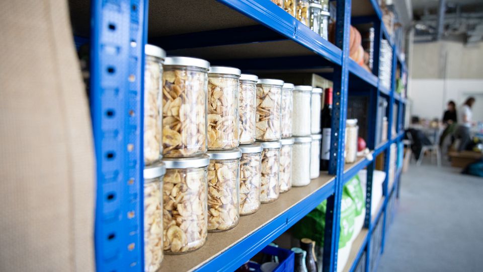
Operator: How much distance separates the camera from the silver metal jar lid at pixel <186, 162>, in mm? Use a full sentence.
Robot: The estimated depth of the silver metal jar lid at pixel <186, 162> from the camera is 673 mm.
Operator: does the glass jar at pixel <153, 103> sit further than 900 mm away from the lens
Robot: no
Operator: What depth would a depth sensor at the camera report for the jar of dried apple slice at pixel <184, 107>, in mm? Use a full sentence.
Robot: The camera depth at the jar of dried apple slice at pixel <184, 107> is 674 mm.
Operator: Who's farther from the camera here, point <298, 170> or point <313, 60>? Use a full sentence.
Robot: Checking point <298, 170> against point <313, 60>, the farther from the camera turns out to be point <313, 60>.
Operator: The dark wine bottle at pixel <326, 130> is how far from the camera, in mm? Use a full sentence.
Robot: The distance from the camera to the dark wine bottle at pixel <326, 130> is 1379 mm.
Operator: Along the viewing direction, how far away is point <133, 16>, in mm? Tell me briefly.
Robot: Measured from the camera, point <133, 16> is 511 mm away.
